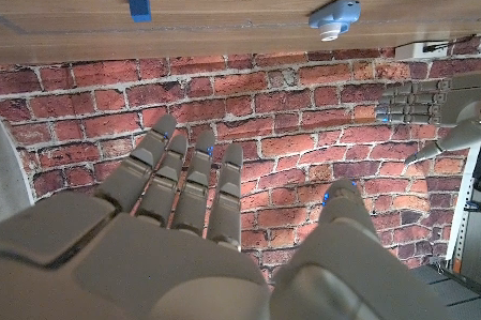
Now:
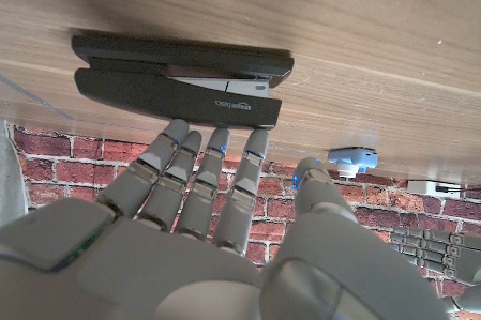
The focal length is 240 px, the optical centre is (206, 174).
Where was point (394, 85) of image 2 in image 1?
out of view
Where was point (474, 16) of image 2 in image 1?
out of view
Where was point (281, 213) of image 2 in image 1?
[269, 107]
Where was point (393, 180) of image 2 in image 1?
[380, 50]
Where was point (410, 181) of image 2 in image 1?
[398, 48]
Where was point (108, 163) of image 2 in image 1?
[84, 89]
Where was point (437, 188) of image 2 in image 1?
[424, 49]
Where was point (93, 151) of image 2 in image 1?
[64, 80]
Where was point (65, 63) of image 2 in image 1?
out of view
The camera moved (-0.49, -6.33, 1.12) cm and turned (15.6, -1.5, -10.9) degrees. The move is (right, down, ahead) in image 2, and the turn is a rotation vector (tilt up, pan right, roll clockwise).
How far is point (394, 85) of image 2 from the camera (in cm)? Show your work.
Match in image 1: out of view, so can't triangulate
Estimated depth ~ 19.4 cm
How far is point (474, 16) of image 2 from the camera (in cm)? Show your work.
Match in image 1: out of view, so can't triangulate
Estimated depth ~ 11.9 cm
